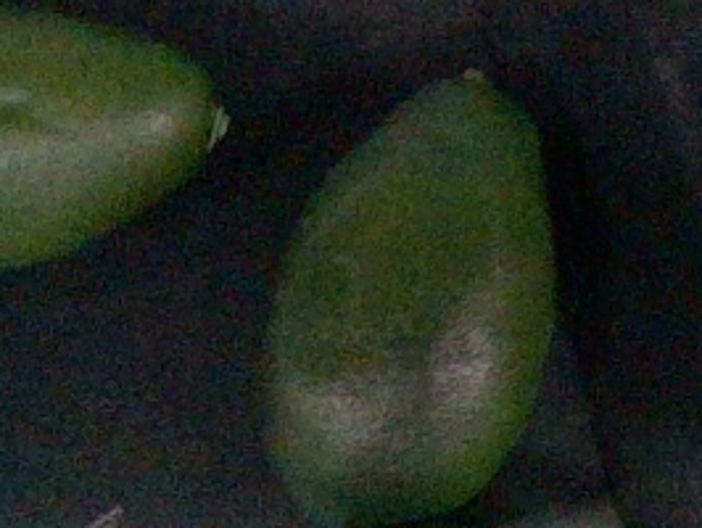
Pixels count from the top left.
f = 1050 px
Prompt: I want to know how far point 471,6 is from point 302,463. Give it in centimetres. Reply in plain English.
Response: Point 471,6 and point 302,463 sit about 12.3 cm from each other.

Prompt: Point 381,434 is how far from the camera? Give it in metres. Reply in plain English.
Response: Measured from the camera, point 381,434 is 0.193 m away.

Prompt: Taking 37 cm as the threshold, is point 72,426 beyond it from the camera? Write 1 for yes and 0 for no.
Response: 0

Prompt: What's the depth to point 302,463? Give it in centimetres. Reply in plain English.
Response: The camera sees point 302,463 at a depth of 19.8 cm.

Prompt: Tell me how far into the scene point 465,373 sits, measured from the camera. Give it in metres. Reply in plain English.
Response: The camera sees point 465,373 at a depth of 0.193 m.

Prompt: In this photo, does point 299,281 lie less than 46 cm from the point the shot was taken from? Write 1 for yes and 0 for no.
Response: 1

